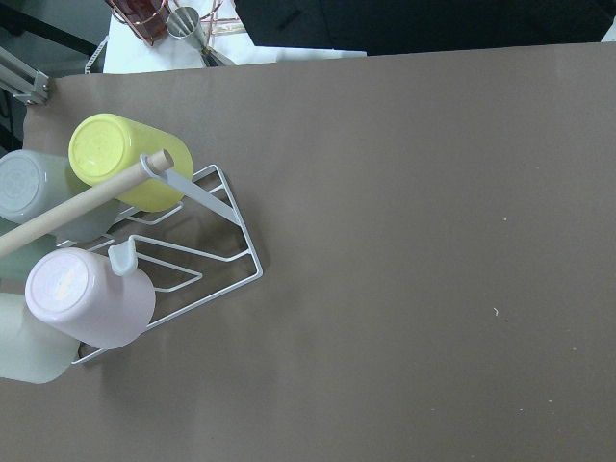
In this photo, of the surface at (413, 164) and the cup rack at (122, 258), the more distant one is the surface at (413, 164).
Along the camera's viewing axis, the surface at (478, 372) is 400 mm out.
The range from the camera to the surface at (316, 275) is 447 mm.
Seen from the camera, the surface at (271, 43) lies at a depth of 568 mm.
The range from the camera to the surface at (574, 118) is 423 mm.
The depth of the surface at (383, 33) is 504 mm.
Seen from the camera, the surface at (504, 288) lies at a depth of 408 mm.
